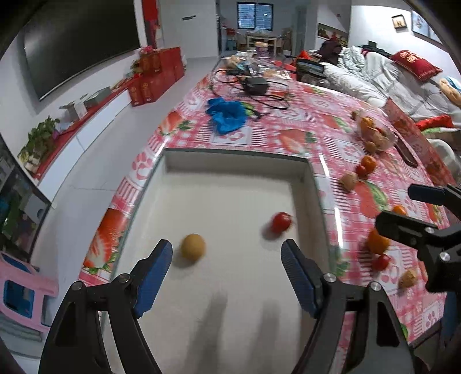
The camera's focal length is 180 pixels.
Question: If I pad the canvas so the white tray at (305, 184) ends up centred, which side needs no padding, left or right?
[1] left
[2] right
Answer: 1

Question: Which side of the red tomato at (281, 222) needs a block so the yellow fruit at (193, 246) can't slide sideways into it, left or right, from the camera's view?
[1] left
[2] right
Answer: 1

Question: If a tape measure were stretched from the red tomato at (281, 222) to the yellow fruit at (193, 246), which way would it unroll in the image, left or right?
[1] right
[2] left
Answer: 2

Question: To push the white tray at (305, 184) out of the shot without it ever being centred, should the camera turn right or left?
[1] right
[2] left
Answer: 2

